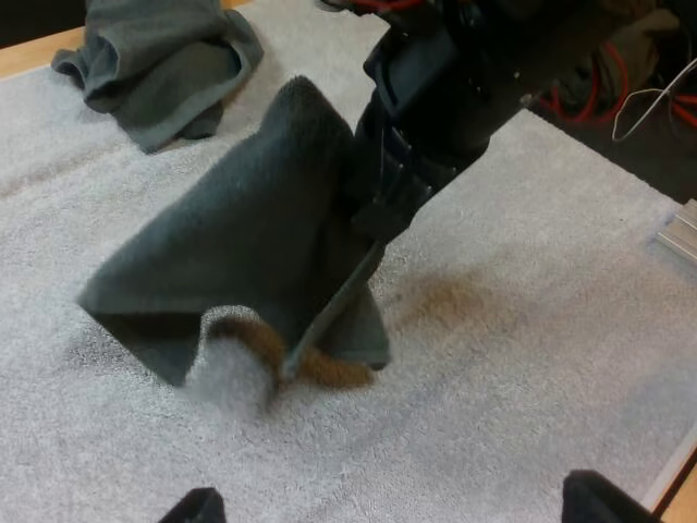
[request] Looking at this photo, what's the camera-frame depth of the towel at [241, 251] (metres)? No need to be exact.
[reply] 0.31 metres
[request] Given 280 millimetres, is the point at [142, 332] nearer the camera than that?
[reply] No
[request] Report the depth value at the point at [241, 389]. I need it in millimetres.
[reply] 391 millimetres
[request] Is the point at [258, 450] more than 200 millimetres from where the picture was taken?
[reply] Yes
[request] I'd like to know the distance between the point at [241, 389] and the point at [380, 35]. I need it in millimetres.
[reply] 423 millimetres
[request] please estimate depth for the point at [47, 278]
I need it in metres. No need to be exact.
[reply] 0.41 metres
